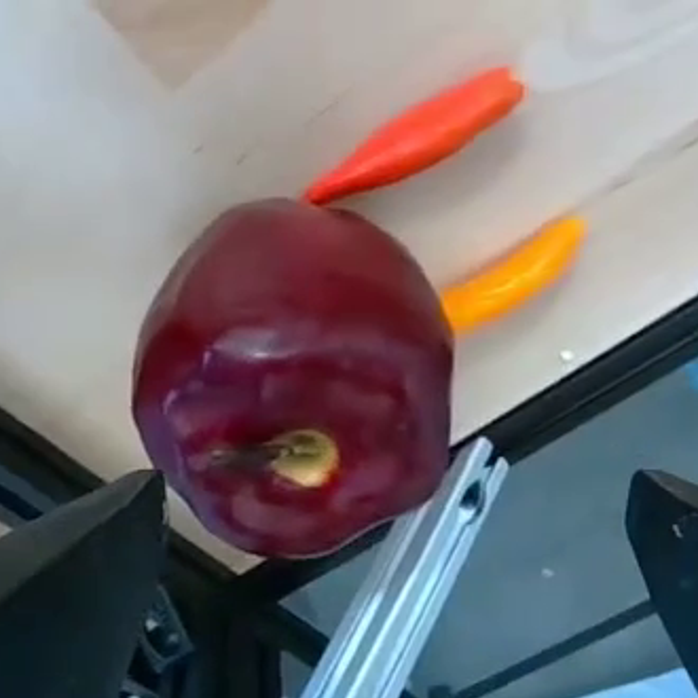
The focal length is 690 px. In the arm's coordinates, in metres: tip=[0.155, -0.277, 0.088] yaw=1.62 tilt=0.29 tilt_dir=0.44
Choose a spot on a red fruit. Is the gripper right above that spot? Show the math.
Red fruit: pixel (292, 347)
Spot straight below the gripper: (380, 405)
Error right in the picture ≈ -0.016 m
Error up in the picture ≈ 0.012 m
Picture right, in the arm's axes = (cos(yaw), sin(yaw)) = (cos(1.62), sin(1.62)) = (-0.049, 0.999)
Picture up, in the arm's axes = (-sin(yaw), cos(yaw)) = (-0.999, -0.049)
Move = error right × picture right + error up × picture up = -0.016 × (-0.049, 0.999) + 0.012 × (-0.999, -0.049) = (-0.011, -0.017) m
New position = tip + move = (0.155, -0.277) + (-0.011, -0.017) = (0.144, -0.294) m
Length of the move = √((-0.011)² + (-0.017)²) = 0.02025 m
Lined up (within 0.02 m)? 0.02025 ≥ 0.02, so no
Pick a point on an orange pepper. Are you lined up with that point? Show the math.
Orange pepper: pixel (438, 125)
Spot straight below the gripper: (380, 405)
Error right in the picture ≈ 0.025 m
Error up in the picture ≈ 0.034 m
Picture right, in the arm's axes = (cos(yaw), sin(yaw)) = (cos(1.62), sin(1.62)) = (-0.049, 0.999)
Picture up, in the arm's axes = (-sin(yaw), cos(yaw)) = (-0.999, -0.049)
Move = error right × picture right + error up × picture up = 0.025 × (-0.049, 0.999) + 0.034 × (-0.999, -0.049) = (-0.035, 0.023) m
New position = tip + move = (0.155, -0.277) + (-0.035, 0.023) = (0.120, -0.254) m
Length of the move = √((-0.035)² + 0.023²) = 0.042 m
Lined up (within 0.02 m)? 0.042 ≥ 0.02, so no
